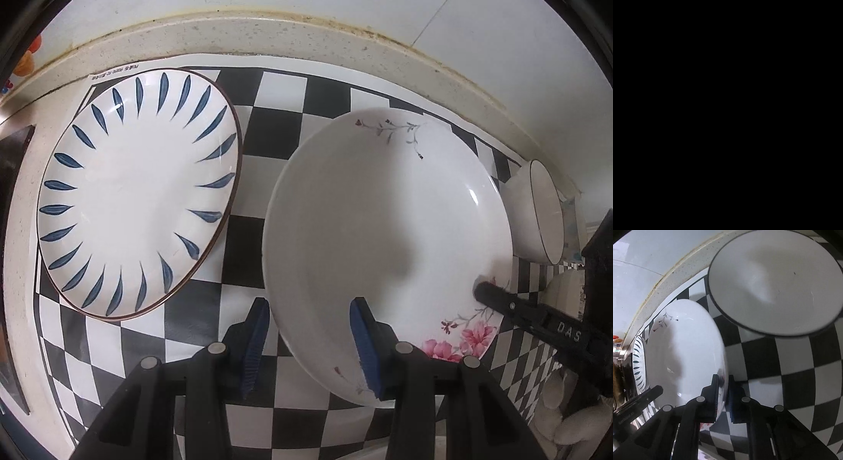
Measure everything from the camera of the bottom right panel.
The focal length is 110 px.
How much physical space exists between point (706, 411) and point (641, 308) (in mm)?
312

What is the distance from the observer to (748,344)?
119mm

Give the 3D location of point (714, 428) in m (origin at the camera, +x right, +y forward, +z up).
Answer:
(-0.020, 0.133, -0.131)

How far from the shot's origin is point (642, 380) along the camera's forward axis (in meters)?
0.26

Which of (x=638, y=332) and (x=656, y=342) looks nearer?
(x=656, y=342)

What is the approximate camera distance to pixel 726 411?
0.13m

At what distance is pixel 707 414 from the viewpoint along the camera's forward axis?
2.51 inches

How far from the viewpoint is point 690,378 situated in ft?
0.52

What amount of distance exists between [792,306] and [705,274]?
148mm

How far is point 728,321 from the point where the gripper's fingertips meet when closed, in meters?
0.07

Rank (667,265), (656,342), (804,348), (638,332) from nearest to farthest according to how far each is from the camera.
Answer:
1. (804,348)
2. (667,265)
3. (656,342)
4. (638,332)

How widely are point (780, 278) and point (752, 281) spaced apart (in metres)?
0.04

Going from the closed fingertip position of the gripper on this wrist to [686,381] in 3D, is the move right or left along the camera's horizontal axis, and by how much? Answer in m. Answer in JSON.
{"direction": "left", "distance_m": 0.063}

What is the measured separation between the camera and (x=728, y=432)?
0.396ft

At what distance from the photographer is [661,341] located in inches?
7.37

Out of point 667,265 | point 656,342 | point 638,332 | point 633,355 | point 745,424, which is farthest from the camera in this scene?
point 638,332

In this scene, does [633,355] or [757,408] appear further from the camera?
[633,355]

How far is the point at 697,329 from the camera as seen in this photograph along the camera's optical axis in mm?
150

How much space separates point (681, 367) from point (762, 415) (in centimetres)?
15.2

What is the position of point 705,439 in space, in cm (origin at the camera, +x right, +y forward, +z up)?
(-3.9, 14.0, -17.4)

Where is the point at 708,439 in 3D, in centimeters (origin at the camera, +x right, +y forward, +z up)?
(-3.2, 13.7, -16.7)

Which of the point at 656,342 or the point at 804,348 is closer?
the point at 804,348

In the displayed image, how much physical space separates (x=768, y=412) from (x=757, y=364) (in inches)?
2.25

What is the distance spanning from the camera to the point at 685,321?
0.16 meters

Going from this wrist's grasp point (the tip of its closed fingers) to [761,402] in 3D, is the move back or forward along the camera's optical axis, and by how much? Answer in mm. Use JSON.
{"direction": "back", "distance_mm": 22}

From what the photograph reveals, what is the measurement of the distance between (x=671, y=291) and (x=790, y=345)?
244 mm

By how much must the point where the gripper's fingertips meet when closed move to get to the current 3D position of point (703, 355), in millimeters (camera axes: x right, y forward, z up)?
(-29, 20, 29)
